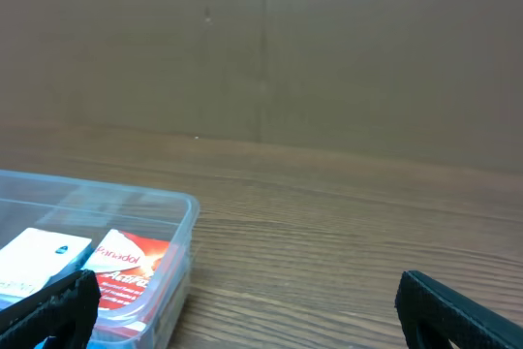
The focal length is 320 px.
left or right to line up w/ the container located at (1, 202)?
left
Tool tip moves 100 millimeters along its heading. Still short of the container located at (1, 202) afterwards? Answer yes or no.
yes
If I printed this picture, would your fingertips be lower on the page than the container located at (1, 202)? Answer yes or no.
yes
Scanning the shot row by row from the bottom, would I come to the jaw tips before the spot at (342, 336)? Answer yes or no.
no
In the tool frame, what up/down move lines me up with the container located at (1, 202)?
92 millimeters down
